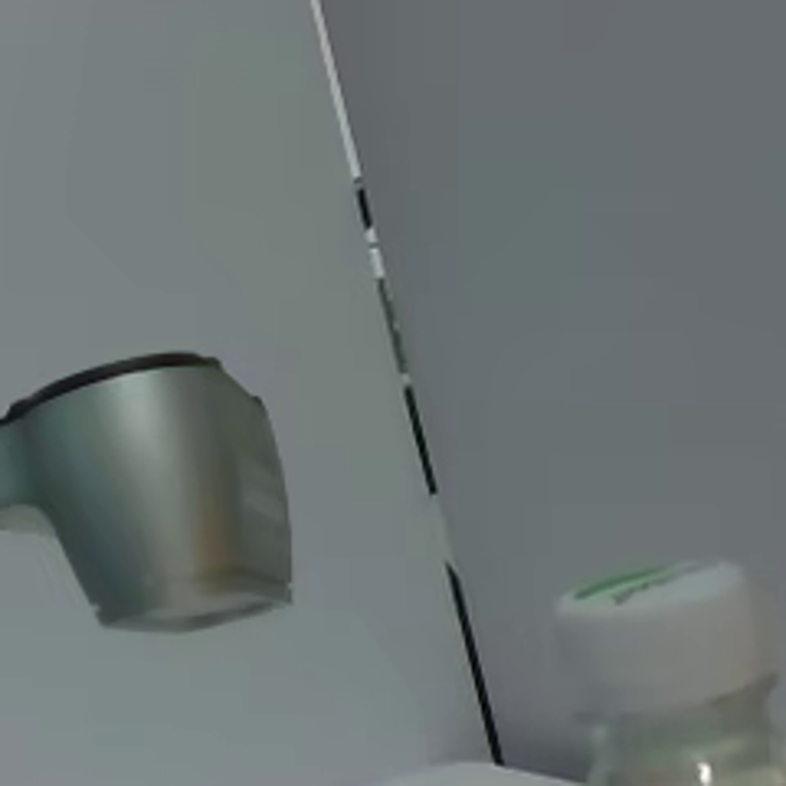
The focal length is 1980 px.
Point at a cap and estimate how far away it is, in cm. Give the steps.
Pixel: (656, 640)
Opposite edges: (566, 658), (761, 619)
Span in the image = √((761 - 566)² + (658 - 619)²) = 199 px
Real span ≈ 3.2 cm
Depth = focal length × real span / span in the image = 1980 × 3.2 / 199 = 31.8 cm
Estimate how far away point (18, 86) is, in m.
0.87
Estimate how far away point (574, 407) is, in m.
0.81
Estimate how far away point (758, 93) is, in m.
0.66
